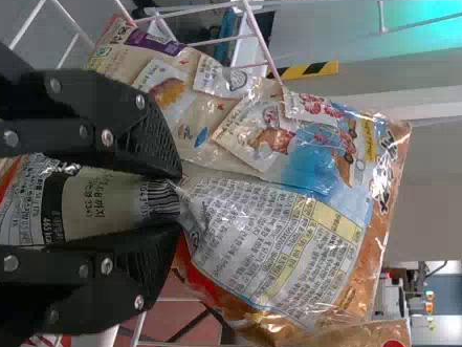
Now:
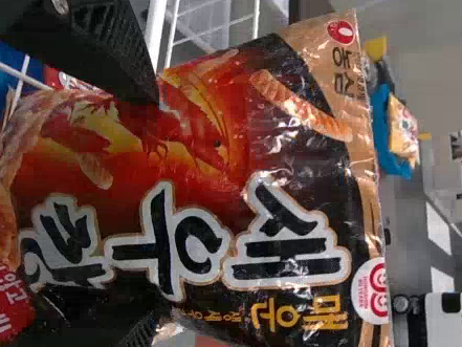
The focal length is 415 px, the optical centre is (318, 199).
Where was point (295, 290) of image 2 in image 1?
out of view
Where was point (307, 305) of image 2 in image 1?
out of view
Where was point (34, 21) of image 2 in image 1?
on the gripper
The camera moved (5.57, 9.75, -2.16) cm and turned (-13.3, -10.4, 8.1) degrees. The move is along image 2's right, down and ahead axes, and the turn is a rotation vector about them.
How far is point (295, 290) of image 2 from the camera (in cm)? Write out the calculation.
Match in image 1: out of view, so can't triangulate
Estimated depth ~ 15.5 cm
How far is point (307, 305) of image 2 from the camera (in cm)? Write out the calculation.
Match in image 1: out of view, so can't triangulate
Estimated depth ~ 15.3 cm
